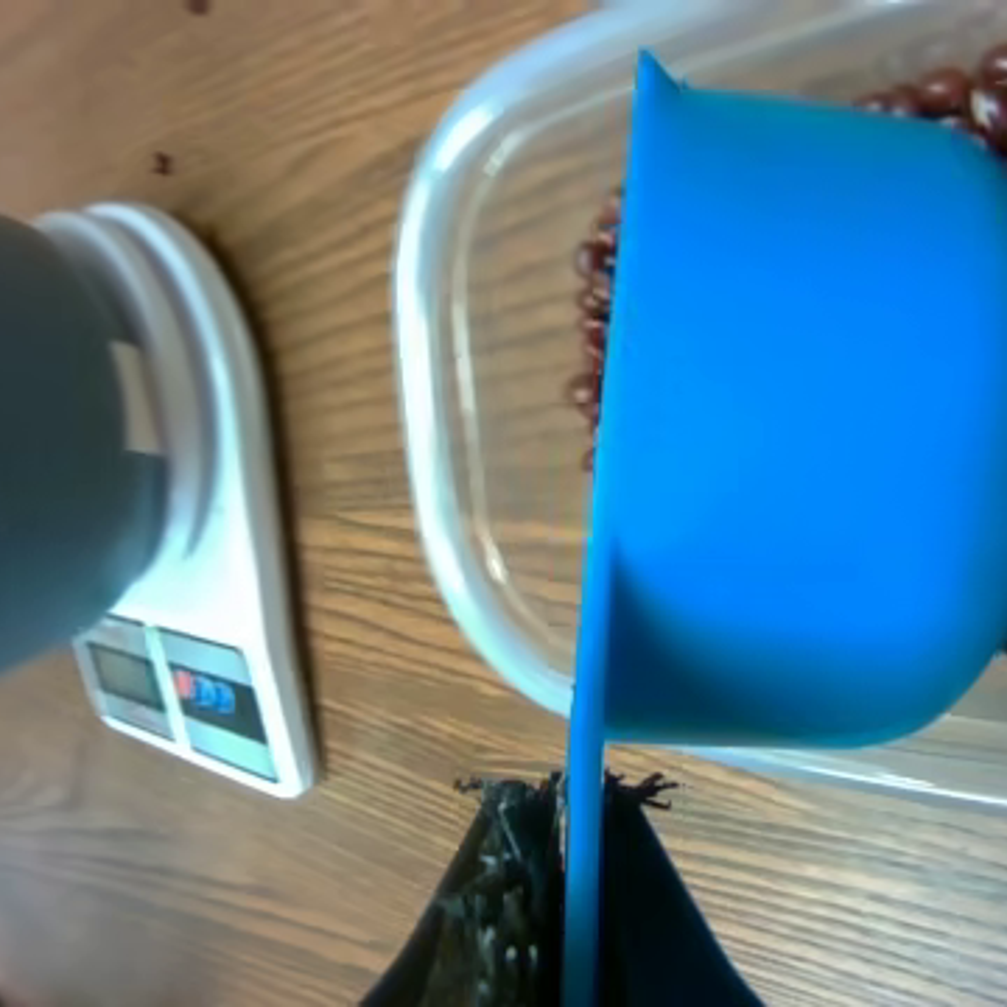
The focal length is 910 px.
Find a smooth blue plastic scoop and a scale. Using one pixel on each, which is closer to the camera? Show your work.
Smooth blue plastic scoop: pixel (832, 409), depth ≈ 9.8 cm
Scale: pixel (186, 655), depth ≈ 34.8 cm
Comparison: 9.8 < 34.8
Closer: smooth blue plastic scoop
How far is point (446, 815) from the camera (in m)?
0.300
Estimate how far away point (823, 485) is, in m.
0.098
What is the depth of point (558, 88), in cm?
14.4
